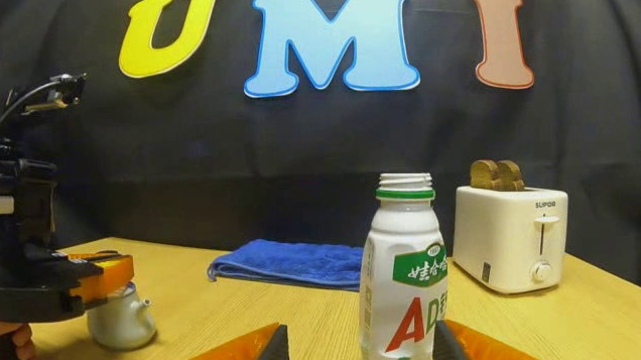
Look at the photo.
The distance between the lens and the surface at (394, 53) is 0.584 m.
Between the surface at (574, 282) and the surface at (510, 25), the greater distance from the camera belongs to the surface at (510, 25).
The distance between the camera and the surface at (228, 62) comes out to 0.638 m.
From the viewpoint of this photo, the surface at (542, 256) is 0.352 m away.
The camera sees the surface at (380, 236) at a depth of 0.203 m.
Going straight from the surface at (394, 53) to the surface at (380, 236) covers 0.514 m.
The real-world distance between the surface at (228, 62) and the surface at (242, 100) is approximately 0.111 m.
